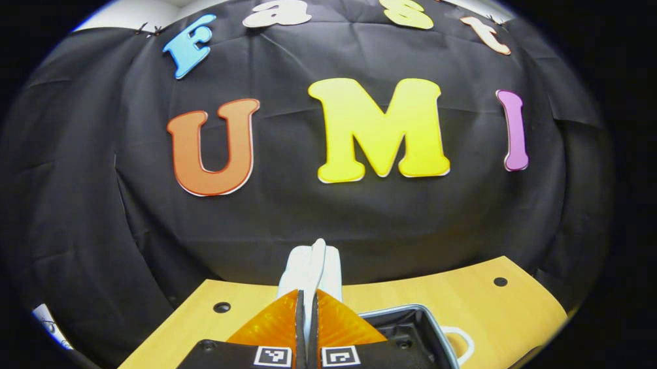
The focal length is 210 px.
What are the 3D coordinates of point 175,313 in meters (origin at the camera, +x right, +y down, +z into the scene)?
(-0.403, 0.383, 0.332)

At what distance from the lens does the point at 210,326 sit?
1.046 ft

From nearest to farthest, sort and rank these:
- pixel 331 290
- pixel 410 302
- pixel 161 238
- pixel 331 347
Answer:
pixel 331 347 → pixel 331 290 → pixel 410 302 → pixel 161 238

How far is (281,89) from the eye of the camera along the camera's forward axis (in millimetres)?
460

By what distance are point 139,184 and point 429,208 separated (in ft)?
2.810

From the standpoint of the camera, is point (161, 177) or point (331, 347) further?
point (161, 177)

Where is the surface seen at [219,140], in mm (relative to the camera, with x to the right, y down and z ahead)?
(-280, -138, 477)

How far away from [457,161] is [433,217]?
0.596 ft

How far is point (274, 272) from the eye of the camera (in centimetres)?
52.3

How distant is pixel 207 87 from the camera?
460 millimetres

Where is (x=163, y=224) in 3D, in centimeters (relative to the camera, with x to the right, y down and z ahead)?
(-51.1, 13.3, 48.5)

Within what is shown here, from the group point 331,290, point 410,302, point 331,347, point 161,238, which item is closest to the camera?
point 331,347

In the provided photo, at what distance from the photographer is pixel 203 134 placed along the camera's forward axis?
0.475m

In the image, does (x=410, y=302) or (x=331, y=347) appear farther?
(x=410, y=302)

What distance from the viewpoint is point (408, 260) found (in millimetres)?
524

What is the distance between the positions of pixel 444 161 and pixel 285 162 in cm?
40.2

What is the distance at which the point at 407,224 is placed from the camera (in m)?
0.499

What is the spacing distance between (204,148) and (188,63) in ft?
1.217

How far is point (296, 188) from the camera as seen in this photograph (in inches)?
19.23

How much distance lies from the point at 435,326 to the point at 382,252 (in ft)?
0.897

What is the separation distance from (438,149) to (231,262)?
670 millimetres

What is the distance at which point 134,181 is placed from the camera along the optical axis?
0.442 metres
